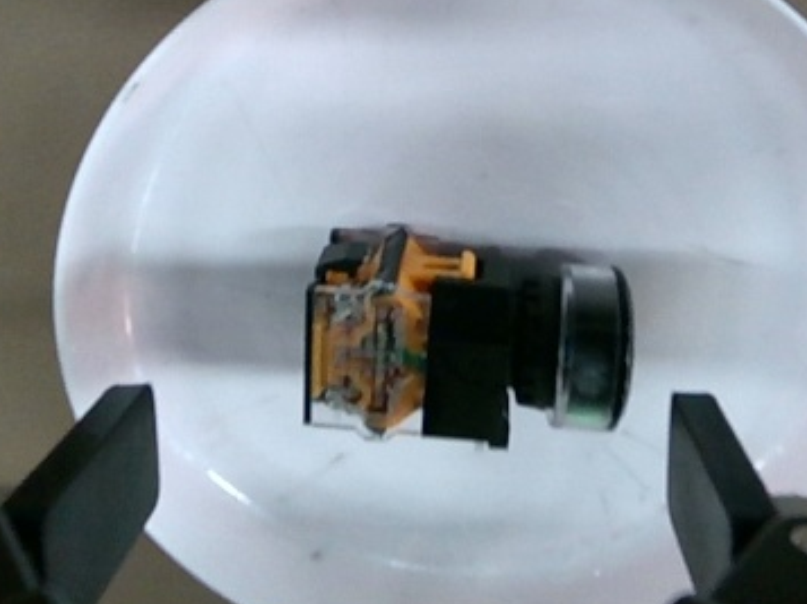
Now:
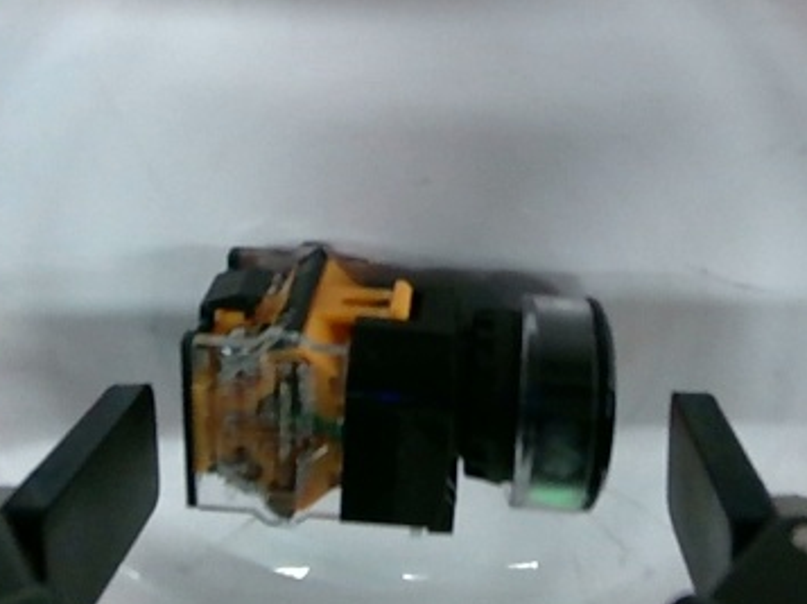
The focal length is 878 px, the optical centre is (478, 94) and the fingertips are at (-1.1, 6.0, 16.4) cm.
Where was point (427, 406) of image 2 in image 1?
[489, 346]
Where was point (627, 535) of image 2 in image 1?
[644, 474]
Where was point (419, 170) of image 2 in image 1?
[480, 167]
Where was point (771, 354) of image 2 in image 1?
[758, 315]
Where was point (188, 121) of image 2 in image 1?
[303, 128]
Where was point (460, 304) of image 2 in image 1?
[512, 270]
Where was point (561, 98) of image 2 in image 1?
[590, 110]
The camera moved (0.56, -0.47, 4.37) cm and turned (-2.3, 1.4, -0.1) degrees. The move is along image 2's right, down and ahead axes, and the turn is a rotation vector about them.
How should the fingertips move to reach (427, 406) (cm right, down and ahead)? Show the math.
In image 1: (489, 346)
Lens distortion: small
With the camera's turn undone = (489, 346) rotated by (2.3, -1.4, 0.1) degrees = (467, 308)
Disparity in y = 308 - 406 = -98 px
Pixels from centre = 308 - 94 = 214 px
Depth = (focal length * move down - pixels from centre * move ahead) / disparity = (878 * (-0.47) - 214 * 4.37) / (-98) = (-412.66 - 935.18) / (-98) = -1347.84 / (-98) = 13.8 cm
Right of the camera = (x - centre x) * depth / focal length = (427 - 478) * 13.8 / 878 = -0.8 cm
Down from the camera = (y - centre y) * depth / focal length = (406 - 94) * 13.8 / 878 = 4.9 cm
Offset = (right, down, depth) - fingertips = (-0.8, 4.9, 13.8) - (-1.1, 6.0, 16.4) = (0.3, -1.1, -2.6) cm
Between the fingers? maybe
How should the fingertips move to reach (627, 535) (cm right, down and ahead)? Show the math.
In image 1: (644, 474)
Lens distortion: small
With the camera's turn undone = (644, 474) rotated by (2.3, -1.4, 0.1) degrees = (619, 432)
Disparity in y = 432 - 535 = -103 px
Pixels from centre = 432 - 94 = 338 px
Depth = (focal length * move down - pixels from centre * move ahead) / disparity = (878 * (-0.47) - 338 * 4.37) / (-103) = (-412.66 - 1477.06) / (-103) = -1889.72 / (-103) = 18.3 cm
Right of the camera = (x - centre x) * depth / focal length = (627 - 478) * 18.3 / 878 = 3.1 cm
Down from the camera = (y - centre y) * depth / focal length = (535 - 94) * 18.3 / 878 = 9.2 cm
Offset = (right, down, depth) - fingertips = (3.1, 9.2, 18.3) - (-1.1, 6.0, 16.4) = (4.2, 3.2, 1.9) cm
Between the fingers? no
